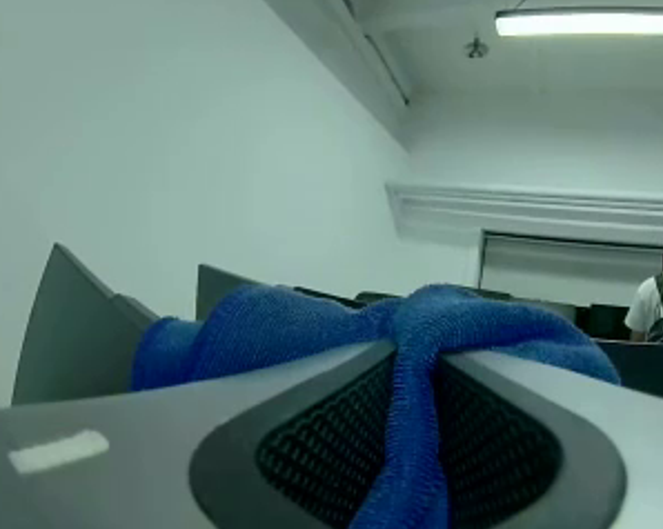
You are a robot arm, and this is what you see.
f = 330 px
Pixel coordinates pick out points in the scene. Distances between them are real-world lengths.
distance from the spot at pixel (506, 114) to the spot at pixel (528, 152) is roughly 49 cm
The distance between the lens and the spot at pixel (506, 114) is 276 cm.
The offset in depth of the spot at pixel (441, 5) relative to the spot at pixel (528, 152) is -66 cm.
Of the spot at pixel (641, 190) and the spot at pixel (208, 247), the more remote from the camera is the spot at pixel (641, 190).
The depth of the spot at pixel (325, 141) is 229 cm.
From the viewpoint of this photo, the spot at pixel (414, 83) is 328 cm away.
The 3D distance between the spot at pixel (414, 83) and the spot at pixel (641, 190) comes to 261 cm.
